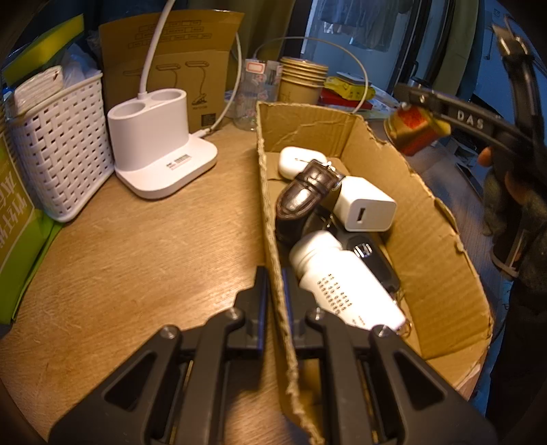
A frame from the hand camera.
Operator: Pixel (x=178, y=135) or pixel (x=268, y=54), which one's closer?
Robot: pixel (x=178, y=135)
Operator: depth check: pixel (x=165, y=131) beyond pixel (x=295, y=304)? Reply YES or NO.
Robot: YES
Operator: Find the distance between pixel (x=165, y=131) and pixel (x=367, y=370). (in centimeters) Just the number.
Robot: 23.8
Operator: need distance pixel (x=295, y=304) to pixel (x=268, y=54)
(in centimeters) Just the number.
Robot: 44.8
